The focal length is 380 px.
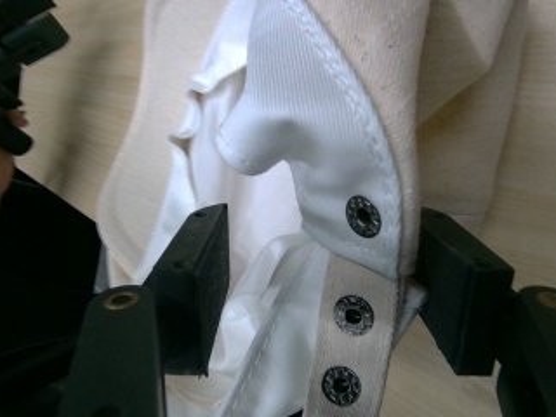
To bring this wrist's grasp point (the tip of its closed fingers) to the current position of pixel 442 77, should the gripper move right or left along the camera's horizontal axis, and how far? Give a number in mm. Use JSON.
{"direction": "right", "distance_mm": 28}

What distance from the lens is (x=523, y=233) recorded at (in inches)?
5.16

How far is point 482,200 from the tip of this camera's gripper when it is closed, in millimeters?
64

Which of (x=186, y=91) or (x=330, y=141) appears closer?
(x=330, y=141)

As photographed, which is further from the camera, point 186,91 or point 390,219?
point 186,91

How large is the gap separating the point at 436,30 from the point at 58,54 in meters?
0.455

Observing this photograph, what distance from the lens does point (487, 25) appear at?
0.101 metres

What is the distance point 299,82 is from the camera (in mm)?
72

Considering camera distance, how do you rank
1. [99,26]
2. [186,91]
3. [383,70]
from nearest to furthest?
[383,70]
[186,91]
[99,26]

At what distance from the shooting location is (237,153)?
0.339 feet

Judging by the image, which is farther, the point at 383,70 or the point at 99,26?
the point at 99,26

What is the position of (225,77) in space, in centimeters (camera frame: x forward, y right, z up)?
(21.8, -3.1, 7.6)

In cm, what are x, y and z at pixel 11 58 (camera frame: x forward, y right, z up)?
(27.5, -19.4, 10.9)

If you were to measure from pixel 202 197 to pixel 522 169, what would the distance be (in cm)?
16.5

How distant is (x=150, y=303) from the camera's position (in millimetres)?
66

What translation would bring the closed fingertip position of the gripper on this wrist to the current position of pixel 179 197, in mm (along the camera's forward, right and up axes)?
(131, -73, 14)

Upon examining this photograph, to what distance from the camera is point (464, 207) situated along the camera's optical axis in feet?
0.405

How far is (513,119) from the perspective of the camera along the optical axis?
133mm

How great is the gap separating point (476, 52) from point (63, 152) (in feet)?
1.381

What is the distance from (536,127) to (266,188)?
0.406ft

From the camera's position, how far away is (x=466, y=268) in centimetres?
7.0

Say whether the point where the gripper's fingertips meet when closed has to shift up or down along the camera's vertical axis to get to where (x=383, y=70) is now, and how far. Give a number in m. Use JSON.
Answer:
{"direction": "up", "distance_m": 0.031}

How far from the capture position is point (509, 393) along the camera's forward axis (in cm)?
6.6

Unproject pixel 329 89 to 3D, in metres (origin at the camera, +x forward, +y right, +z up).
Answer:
(0.069, 0.009, 0.022)

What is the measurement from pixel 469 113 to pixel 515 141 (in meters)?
0.026

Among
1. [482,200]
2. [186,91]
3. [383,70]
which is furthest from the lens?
[186,91]
